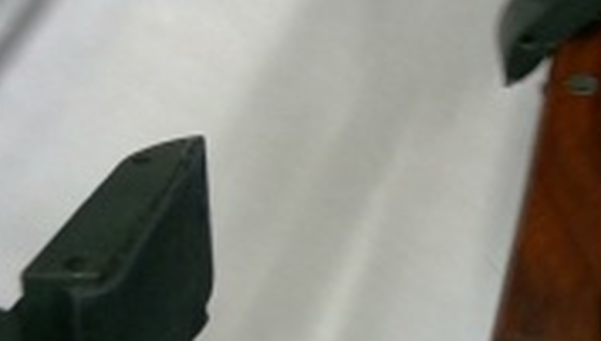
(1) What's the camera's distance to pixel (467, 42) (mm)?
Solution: Roughly 231 millimeters.
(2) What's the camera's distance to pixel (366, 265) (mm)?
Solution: Roughly 200 millimeters.
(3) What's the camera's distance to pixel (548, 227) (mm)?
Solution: Roughly 118 millimeters.
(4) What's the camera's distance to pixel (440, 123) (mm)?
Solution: Roughly 219 millimeters.
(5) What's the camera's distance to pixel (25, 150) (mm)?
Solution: Roughly 209 millimeters.
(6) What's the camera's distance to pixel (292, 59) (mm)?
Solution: Roughly 225 millimeters.
